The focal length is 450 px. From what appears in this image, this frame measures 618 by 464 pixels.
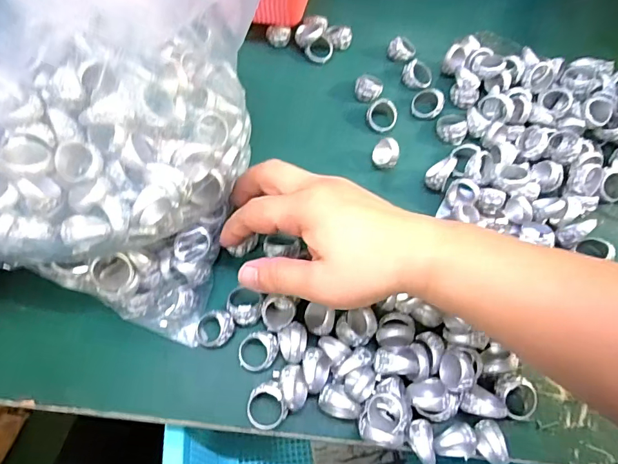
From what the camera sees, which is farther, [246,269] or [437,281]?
[246,269]

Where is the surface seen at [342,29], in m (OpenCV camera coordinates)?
(0.030, -0.179, 0.400)

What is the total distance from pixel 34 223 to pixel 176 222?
0.233 feet

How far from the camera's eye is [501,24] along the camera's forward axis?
1.477ft

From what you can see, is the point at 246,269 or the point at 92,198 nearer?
the point at 92,198

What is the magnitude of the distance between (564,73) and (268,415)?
353 mm

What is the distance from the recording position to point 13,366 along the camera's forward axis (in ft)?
0.906

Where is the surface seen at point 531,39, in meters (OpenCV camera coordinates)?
(0.215, -0.186, 0.437)

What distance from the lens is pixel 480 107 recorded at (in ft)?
1.211

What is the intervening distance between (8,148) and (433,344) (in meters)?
0.253

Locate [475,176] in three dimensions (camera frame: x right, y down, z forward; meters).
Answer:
(0.124, -0.041, 0.336)

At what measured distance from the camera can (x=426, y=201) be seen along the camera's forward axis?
0.344m

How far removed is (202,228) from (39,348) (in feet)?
0.410

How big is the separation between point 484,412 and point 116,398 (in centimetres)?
21.9

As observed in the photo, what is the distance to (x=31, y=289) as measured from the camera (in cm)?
29.5

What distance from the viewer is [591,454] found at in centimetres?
27.2

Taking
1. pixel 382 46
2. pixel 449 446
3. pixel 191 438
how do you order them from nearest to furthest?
pixel 449 446 → pixel 191 438 → pixel 382 46

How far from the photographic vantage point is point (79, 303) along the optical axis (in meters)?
0.295

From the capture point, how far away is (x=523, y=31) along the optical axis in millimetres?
443

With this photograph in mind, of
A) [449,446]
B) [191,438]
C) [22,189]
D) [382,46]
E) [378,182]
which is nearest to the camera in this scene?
[22,189]

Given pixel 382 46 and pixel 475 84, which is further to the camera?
pixel 382 46

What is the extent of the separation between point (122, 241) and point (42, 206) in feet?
0.132

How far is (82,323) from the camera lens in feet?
0.952
